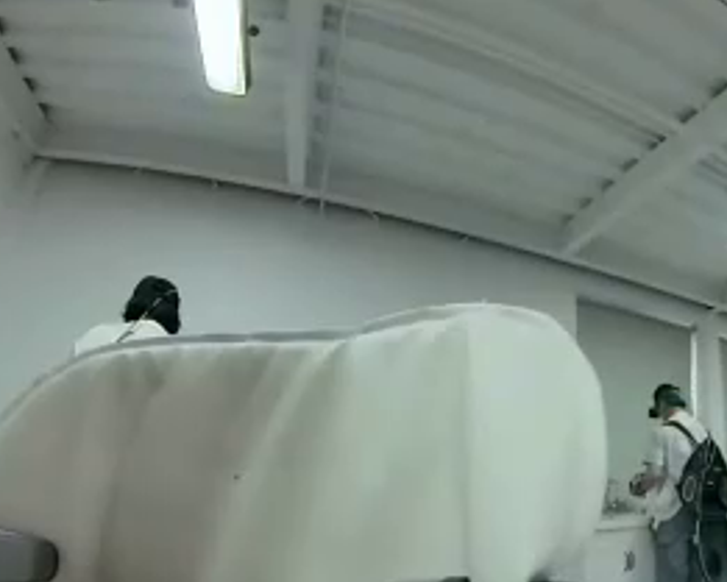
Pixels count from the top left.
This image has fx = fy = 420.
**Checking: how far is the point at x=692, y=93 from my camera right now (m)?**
1.57 m

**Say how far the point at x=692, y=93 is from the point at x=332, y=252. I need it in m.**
2.23 m

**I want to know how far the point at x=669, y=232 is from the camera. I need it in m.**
2.55 m

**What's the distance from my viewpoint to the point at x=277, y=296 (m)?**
2.69 m

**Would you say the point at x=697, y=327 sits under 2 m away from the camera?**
no

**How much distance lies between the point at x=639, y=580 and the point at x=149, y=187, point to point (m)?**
4.00 m

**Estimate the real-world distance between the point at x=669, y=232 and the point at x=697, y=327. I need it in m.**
1.27 m

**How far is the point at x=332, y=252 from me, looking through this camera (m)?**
2.83 m

